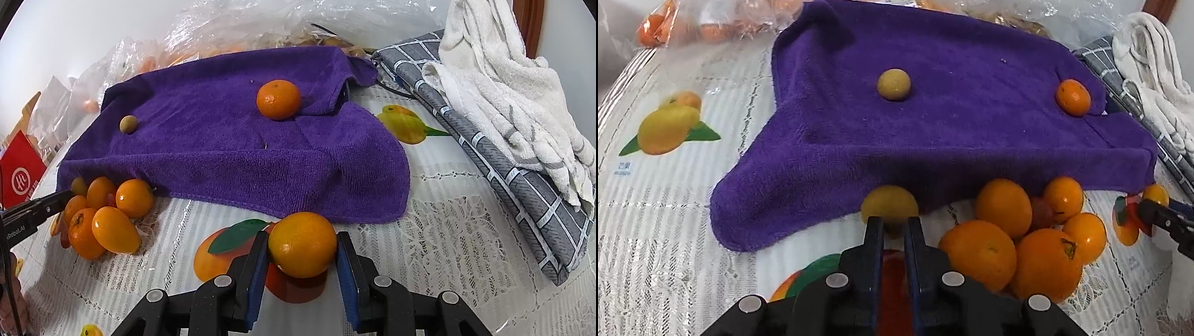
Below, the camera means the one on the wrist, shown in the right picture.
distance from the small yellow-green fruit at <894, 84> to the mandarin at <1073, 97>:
7.5 inches
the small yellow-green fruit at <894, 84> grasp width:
1.0 inches
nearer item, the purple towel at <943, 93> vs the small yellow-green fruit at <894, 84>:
The small yellow-green fruit
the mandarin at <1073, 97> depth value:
9.5 inches
